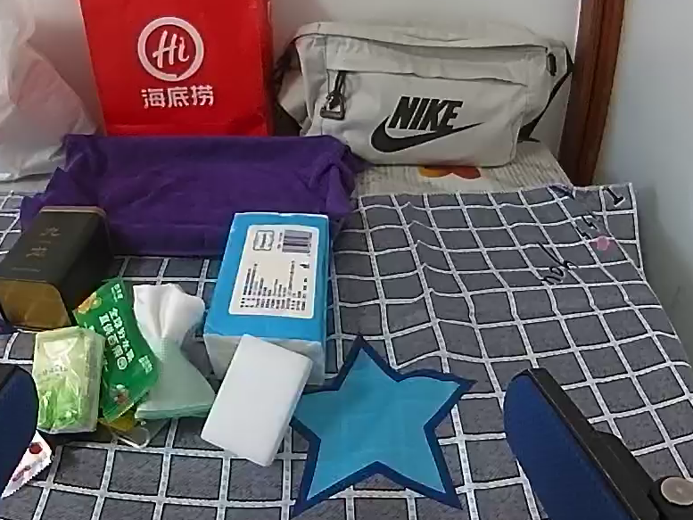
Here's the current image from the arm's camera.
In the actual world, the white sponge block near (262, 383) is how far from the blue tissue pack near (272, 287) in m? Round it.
0.09 metres

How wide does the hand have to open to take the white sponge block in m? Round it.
0.05 metres

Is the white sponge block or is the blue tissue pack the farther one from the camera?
The blue tissue pack

